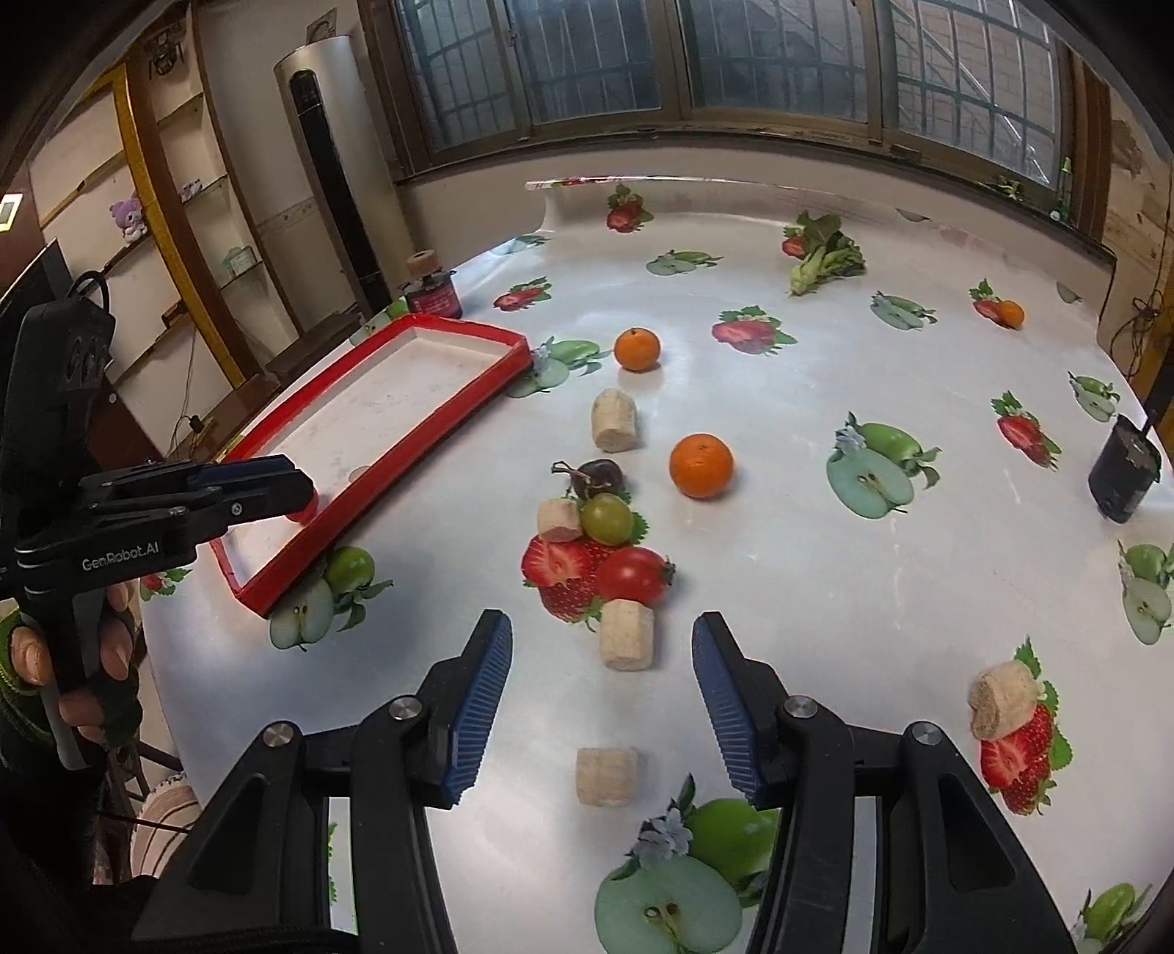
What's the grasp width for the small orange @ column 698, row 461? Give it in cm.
I'd put it at 3.6 cm.

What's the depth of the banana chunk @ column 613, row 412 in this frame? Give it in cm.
Estimated at 27.8 cm.

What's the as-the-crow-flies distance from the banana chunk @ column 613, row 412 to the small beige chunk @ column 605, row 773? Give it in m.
Somewhere around 0.204 m.

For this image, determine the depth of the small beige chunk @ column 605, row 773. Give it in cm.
The depth is 15.0 cm.

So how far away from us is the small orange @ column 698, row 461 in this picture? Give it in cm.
Maybe 23.8 cm.

